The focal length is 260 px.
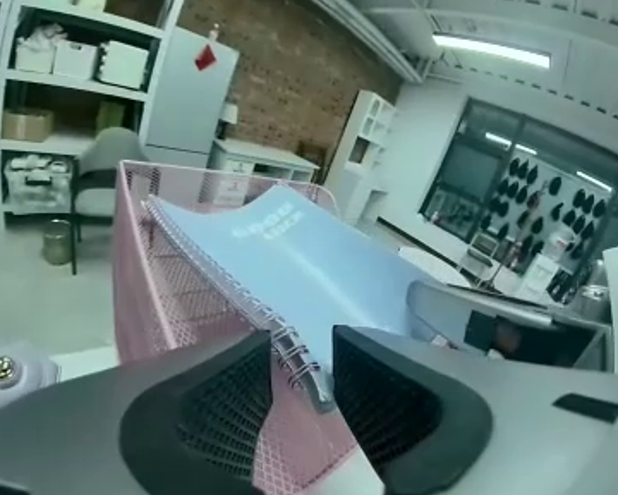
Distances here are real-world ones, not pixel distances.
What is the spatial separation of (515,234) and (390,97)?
2.995 meters

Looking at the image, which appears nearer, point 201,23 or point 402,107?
point 201,23

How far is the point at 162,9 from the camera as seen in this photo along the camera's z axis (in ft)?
4.524

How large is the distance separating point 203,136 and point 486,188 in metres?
3.972

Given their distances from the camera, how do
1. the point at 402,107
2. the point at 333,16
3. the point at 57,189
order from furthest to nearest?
1. the point at 402,107
2. the point at 333,16
3. the point at 57,189

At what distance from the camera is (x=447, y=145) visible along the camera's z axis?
3674mm

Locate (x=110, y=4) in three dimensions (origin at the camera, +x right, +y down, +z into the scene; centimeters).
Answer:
(-154.8, -180.9, 113.9)

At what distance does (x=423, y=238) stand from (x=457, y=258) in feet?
2.099

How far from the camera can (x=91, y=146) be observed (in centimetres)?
119.1

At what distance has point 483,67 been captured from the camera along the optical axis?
2.841 meters

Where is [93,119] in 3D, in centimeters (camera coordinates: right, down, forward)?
(-178.3, -98.7, 157.4)

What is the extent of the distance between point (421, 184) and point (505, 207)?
53.57 inches

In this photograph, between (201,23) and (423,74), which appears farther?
(423,74)

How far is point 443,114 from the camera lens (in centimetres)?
358.9

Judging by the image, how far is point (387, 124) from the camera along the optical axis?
3.772m

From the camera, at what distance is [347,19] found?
2262 mm

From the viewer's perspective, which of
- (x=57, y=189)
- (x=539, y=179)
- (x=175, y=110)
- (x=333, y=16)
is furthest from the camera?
(x=539, y=179)

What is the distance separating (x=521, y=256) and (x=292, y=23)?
4367 mm

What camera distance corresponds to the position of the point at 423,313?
0.585ft

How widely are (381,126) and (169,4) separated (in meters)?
3.303

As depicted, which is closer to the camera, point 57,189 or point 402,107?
point 57,189

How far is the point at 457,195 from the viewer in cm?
380.0

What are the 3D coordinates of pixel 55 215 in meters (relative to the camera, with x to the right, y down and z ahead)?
(-1.711, -0.143, 1.319)
